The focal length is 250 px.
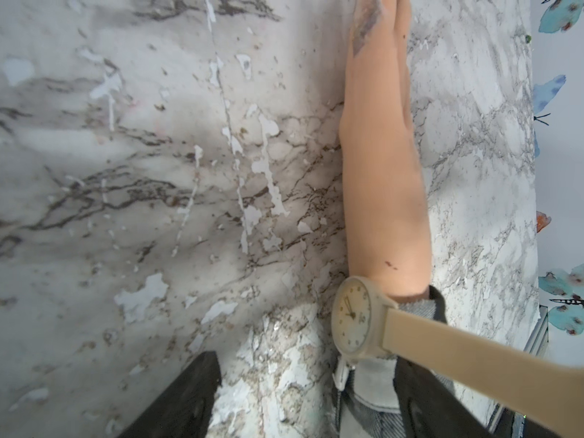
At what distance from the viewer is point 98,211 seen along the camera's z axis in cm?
8.2

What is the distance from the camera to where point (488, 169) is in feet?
0.962

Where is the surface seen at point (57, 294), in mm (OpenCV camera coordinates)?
(-70, 21, 76)

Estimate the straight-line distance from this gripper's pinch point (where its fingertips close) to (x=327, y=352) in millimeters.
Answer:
49

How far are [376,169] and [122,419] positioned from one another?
5.09 inches

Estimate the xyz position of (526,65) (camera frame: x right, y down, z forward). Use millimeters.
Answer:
(406, -248, 407)

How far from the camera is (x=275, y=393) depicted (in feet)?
0.386

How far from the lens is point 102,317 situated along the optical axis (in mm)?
82

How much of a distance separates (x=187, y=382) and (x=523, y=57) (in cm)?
60.6

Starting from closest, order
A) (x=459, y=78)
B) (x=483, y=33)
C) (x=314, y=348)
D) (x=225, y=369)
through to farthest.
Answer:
(x=225, y=369)
(x=314, y=348)
(x=459, y=78)
(x=483, y=33)

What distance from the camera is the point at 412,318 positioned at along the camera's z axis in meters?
0.082

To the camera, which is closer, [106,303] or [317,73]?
[106,303]

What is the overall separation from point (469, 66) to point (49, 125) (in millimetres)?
347

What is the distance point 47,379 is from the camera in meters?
0.075

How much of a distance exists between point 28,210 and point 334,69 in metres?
0.143

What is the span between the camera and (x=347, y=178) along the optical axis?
0.119 meters

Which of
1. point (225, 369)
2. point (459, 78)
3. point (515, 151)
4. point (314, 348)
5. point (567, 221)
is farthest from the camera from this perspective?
point (567, 221)

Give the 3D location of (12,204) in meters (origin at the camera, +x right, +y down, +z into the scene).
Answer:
(-0.077, -0.004, 0.072)

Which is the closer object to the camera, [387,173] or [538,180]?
[387,173]

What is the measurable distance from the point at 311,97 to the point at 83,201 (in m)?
0.107

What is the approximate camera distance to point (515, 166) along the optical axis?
36.6 centimetres

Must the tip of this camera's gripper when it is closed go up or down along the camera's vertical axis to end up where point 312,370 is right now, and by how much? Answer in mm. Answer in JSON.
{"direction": "down", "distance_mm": 25}

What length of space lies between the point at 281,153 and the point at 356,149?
0.036 meters

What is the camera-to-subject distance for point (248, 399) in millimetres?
110

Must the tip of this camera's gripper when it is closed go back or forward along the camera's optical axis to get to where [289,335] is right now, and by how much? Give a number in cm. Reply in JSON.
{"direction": "forward", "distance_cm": 2.8}

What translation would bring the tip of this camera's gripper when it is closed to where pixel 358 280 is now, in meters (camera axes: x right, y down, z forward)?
(0.025, -0.027, 0.011)

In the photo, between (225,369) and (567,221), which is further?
(567,221)
